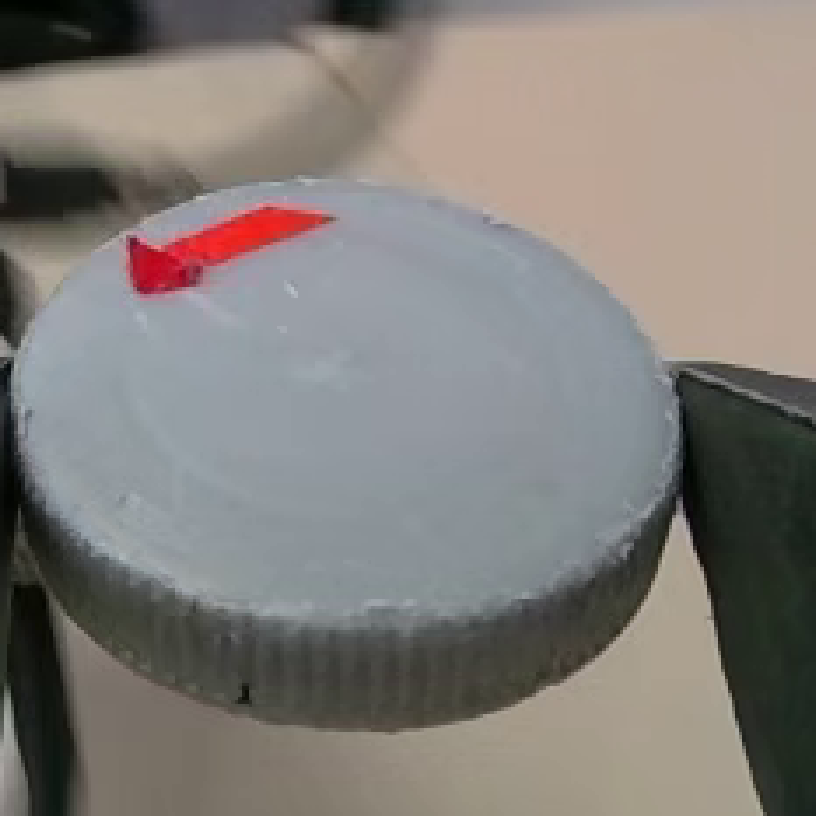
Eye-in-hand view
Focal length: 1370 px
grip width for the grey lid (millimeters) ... 44
